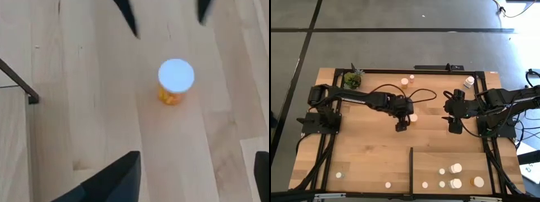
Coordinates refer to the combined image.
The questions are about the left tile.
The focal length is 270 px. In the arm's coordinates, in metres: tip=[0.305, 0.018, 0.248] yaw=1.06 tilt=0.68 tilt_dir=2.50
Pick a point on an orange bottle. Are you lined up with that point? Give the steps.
Orange bottle: pixel (173, 83)
Spot straight below the gripper: (162, 194)
Gap right in the picture ≈ 0.008 m
Gap up in the picture ≈ 0.129 m
Picture right, in the arm's axes = (cos(yaw), sin(yaw)) = (cos(1.06), sin(1.06)) = (0.489, 0.872)
Picture up, in the arm's axes = (-sin(yaw), cos(yaw)) = (-0.872, 0.489)
Move = gap right × picture right + gap up × picture up = 0.008 × (0.489, 0.872) + 0.129 × (-0.872, 0.489) = (-0.109, 0.070) m
Target = tip + move = (0.305, 0.018) + (-0.109, 0.070) = (0.196, 0.088) m
Distance to move = √((-0.109)² + 0.070²) = 0.130 m
Lined up (within 0.02 m)? 0.130 ≥ 0.02, so no
